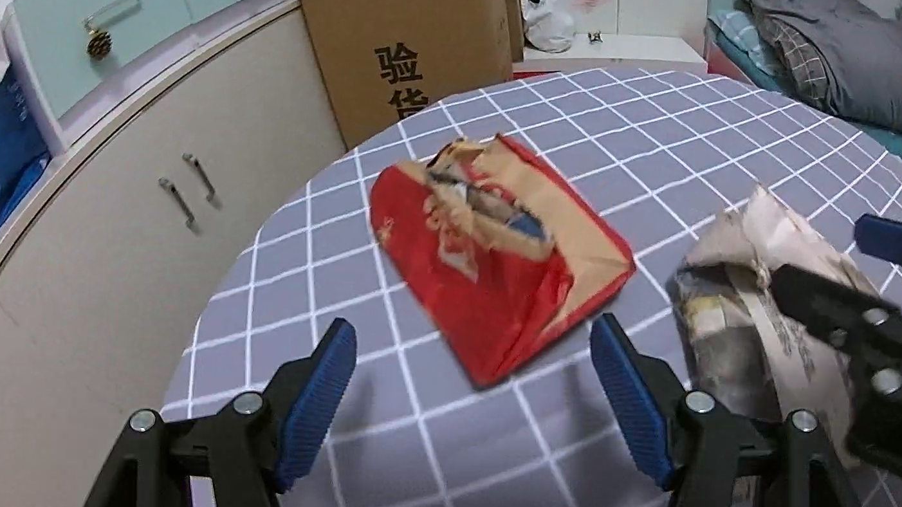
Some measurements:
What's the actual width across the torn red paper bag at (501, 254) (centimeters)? 8.7 cm.
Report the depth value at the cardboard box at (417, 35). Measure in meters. 0.828 m.
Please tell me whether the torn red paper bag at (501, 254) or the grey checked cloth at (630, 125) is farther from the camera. The grey checked cloth.
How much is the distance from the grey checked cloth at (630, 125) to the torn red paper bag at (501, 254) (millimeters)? 189 mm.
